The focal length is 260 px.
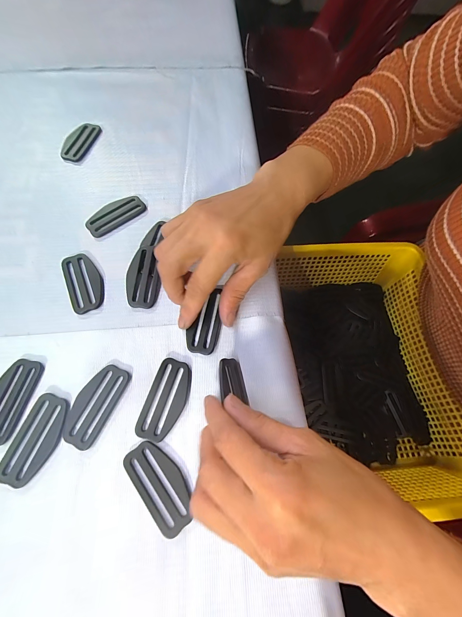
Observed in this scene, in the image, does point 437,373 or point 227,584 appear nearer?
point 227,584

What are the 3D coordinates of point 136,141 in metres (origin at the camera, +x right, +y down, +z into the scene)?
(-0.111, -0.195, 0.309)

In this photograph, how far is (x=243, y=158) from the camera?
307 mm

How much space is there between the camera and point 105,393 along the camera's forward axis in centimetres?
20.1

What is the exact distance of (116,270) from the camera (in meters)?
0.244

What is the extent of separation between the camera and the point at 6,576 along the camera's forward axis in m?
0.163

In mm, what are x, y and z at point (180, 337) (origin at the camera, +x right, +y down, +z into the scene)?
(-42, 24, 221)

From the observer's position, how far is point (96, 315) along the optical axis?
0.741 ft

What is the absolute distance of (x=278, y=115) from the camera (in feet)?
2.607

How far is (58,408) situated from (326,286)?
373 mm

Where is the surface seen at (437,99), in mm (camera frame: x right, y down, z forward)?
(179, -180, 228)

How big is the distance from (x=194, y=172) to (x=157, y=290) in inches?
5.90

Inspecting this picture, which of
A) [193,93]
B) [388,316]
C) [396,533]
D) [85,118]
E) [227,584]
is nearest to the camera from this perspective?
[396,533]

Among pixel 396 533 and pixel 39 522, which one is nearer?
pixel 396 533

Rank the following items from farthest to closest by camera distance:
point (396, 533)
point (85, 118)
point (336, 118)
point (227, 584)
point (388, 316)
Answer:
point (388, 316) > point (85, 118) > point (336, 118) > point (227, 584) > point (396, 533)

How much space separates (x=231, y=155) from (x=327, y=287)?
0.237m

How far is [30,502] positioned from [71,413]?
0.057 metres

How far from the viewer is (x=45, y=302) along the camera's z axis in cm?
22.9

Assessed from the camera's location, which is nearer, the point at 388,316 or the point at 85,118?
the point at 85,118

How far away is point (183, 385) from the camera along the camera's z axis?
20.6 centimetres

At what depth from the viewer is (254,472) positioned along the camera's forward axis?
5.15 inches

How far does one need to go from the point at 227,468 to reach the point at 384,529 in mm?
80

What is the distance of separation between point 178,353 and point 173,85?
1.184 ft
